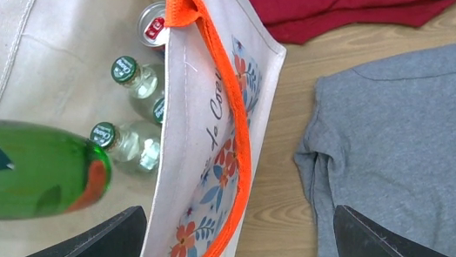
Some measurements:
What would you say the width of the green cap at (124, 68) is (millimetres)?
25 mm
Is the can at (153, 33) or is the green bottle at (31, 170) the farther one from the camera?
the can
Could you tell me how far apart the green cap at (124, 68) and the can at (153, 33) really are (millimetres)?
66 mm
